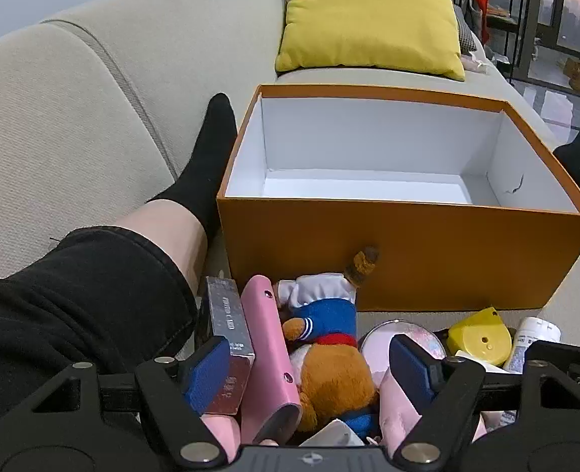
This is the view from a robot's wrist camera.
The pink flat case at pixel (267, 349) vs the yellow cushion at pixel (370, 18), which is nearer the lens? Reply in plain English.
Between the yellow cushion at pixel (370, 18) and the pink flat case at pixel (267, 349), the nearer to the camera turns out to be the pink flat case.
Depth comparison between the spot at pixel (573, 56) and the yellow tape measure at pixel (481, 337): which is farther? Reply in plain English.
Of the spot at pixel (573, 56) and the yellow tape measure at pixel (481, 337), the more distant from the viewpoint is the spot at pixel (573, 56).
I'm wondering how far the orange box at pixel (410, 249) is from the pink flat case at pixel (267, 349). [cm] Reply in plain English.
From the pink flat case at pixel (267, 349) to the orange box at pixel (410, 249) it is 12.3cm.
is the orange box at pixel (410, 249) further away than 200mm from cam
yes
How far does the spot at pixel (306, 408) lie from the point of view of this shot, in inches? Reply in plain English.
The z-distance from the camera to the spot at pixel (306, 408) is 7.8in.
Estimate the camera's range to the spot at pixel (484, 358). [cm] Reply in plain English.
The camera sees the spot at pixel (484, 358) at a depth of 25.0cm.
